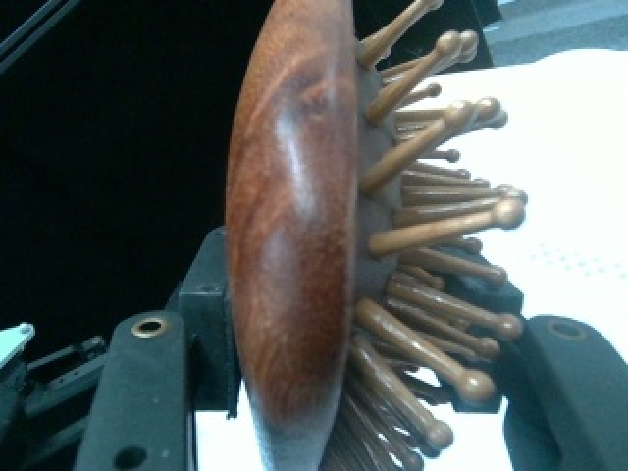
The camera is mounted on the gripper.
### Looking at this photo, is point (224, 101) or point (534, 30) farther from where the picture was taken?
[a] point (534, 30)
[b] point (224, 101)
a

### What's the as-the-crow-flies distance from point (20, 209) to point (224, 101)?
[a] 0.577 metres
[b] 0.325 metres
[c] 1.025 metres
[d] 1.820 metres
a

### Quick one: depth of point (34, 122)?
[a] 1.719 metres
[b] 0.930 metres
b

